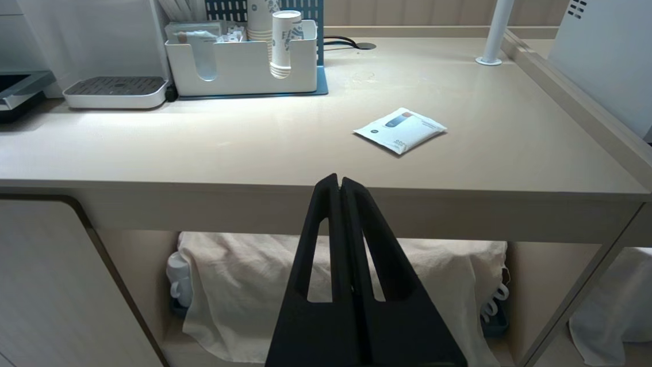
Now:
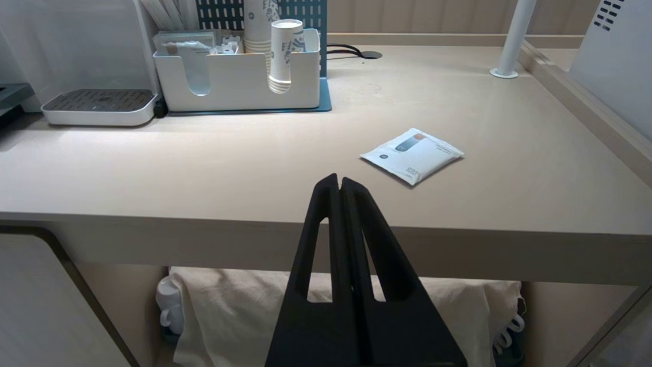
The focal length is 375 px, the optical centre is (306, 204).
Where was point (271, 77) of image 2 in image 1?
[272, 63]
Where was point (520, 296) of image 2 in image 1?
[504, 266]
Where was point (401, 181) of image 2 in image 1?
[389, 151]
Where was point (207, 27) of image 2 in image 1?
[213, 19]
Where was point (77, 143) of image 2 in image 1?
[97, 124]
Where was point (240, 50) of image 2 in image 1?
[243, 39]
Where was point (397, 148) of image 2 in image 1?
[386, 125]
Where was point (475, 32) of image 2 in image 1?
[463, 24]
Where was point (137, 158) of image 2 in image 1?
[152, 135]
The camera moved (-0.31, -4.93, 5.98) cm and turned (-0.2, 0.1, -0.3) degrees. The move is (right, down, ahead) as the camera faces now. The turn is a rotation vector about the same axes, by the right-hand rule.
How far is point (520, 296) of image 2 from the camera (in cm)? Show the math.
In image 1: (504, 266)
Lens distortion: small
Corrected for the turn = (504, 266) rotated by (0.2, -0.1, 0.3) degrees = (503, 266)
Disparity in y = 266 − 296 = -30 px
Pixels from centre = 266 − 204 = 62 px
Depth = (focal length × move down − pixels from centre × move ahead) ÷ disparity = (375 × (-4.93) − 62 × 5.98) ÷ (-30) = (-1848.75 − 370.76) ÷ (-30) = -2219.51 ÷ (-30) = 74.0 cm
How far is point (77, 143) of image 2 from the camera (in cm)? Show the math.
In image 1: (97, 124)
Lens distortion: small
Corrected for the turn = (97, 124) rotated by (0.2, -0.1, 0.3) degrees = (96, 121)
Disparity in y = 121 − 143 = -22 px
Pixels from centre = 121 − 204 = -83 px
Depth = (focal length × move down − pixels from centre × move ahead) ÷ disparity = (375 × (-4.93) − (-83) × 5.98) ÷ (-22) = (-1848.75 − (-496.34)) ÷ (-22) = -1352.41 ÷ (-22) = 61.5 cm
